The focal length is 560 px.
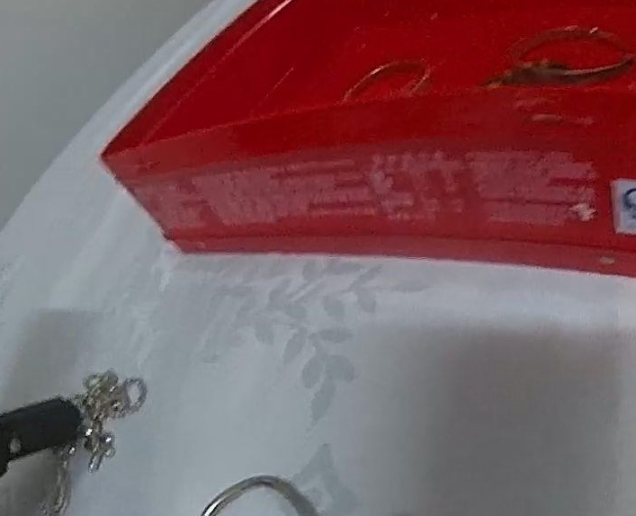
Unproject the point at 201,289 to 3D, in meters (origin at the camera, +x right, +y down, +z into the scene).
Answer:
(-0.053, 0.013, 0.250)

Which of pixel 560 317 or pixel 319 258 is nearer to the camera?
pixel 560 317

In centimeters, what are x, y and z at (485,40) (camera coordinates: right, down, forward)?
(9.0, -13.3, 30.0)

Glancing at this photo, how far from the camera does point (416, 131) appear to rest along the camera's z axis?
0.500 ft

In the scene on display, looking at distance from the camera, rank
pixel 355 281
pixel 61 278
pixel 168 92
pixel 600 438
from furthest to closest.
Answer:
1. pixel 61 278
2. pixel 168 92
3. pixel 355 281
4. pixel 600 438

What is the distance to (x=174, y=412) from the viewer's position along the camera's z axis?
205 millimetres

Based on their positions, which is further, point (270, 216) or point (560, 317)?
point (270, 216)

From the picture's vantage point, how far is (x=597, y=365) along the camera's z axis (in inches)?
5.37

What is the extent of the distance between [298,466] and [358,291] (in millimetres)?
67

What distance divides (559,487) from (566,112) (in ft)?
0.310

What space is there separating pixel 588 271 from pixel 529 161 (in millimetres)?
45

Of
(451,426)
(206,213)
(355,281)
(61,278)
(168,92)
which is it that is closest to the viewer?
(451,426)

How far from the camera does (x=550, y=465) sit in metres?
0.124

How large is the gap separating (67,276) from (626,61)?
1.144 feet

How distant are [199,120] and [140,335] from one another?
12.1cm

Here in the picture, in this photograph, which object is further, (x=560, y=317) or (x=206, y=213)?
(x=206, y=213)

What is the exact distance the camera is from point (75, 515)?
0.651 feet

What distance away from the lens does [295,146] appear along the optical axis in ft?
0.590

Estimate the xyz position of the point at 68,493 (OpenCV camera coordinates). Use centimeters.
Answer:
(-11.4, 9.3, 20.9)

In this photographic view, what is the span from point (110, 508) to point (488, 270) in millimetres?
167

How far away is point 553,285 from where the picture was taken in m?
0.162

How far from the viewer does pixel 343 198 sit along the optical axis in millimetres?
189

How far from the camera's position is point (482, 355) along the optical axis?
0.157 meters
